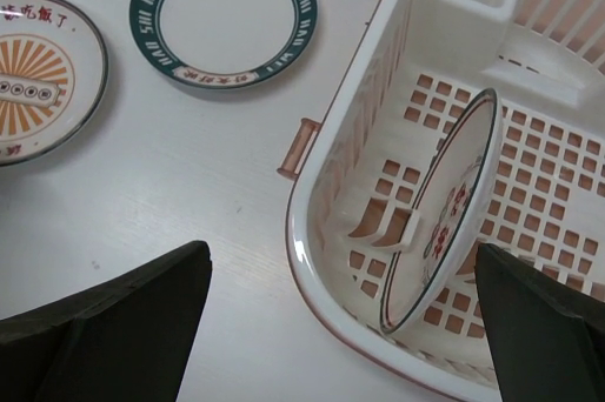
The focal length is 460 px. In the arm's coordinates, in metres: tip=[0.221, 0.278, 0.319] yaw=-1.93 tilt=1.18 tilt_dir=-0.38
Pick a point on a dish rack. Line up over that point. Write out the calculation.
Dish rack: pixel (574, 14)
Where the gripper would land: (339, 295)
Error right in the image ≈ 0.235 m
Error up in the image ≈ 0.290 m
Image right, in the arm's axes = (cos(yaw), sin(yaw)) = (cos(-1.93), sin(-1.93)) = (-0.352, -0.936)
Image up, in the arm's axes = (-sin(yaw), cos(yaw)) = (0.936, -0.352)
Move = error right * image right + error up * image up = 0.235 * (-0.352, -0.936) + 0.290 * (0.936, -0.352) = (0.189, -0.322) m
New position = tip + move = (0.221, 0.278) + (0.189, -0.322) = (0.410, -0.044) m
Length of the move = sqrt(0.189^2 + (-0.322)^2) = 0.373 m
Lined up to begin with (within 0.02 m)? 0.373 >= 0.02, so no
